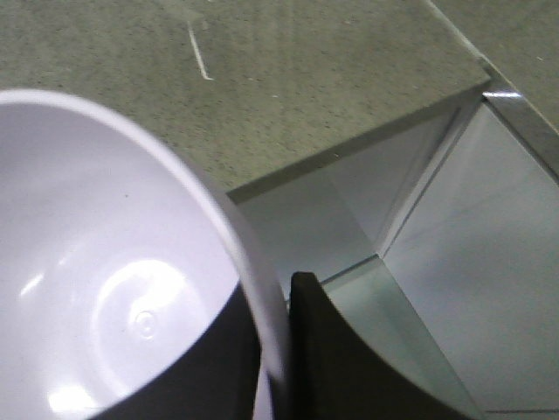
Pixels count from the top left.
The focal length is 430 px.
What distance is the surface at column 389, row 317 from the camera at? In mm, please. The distance between the lens and the surface at column 389, row 317 is 1180 mm.
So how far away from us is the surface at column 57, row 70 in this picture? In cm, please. The surface at column 57, row 70 is at a depth of 55.0 cm.
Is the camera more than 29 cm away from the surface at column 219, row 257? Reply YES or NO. NO
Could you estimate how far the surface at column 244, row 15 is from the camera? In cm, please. The camera sees the surface at column 244, row 15 at a depth of 58.3 cm.
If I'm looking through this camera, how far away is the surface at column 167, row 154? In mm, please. Seen from the camera, the surface at column 167, row 154 lies at a depth of 101 mm.
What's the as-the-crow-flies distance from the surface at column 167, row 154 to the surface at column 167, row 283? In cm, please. The distance from the surface at column 167, row 154 to the surface at column 167, row 283 is 6.9 cm.
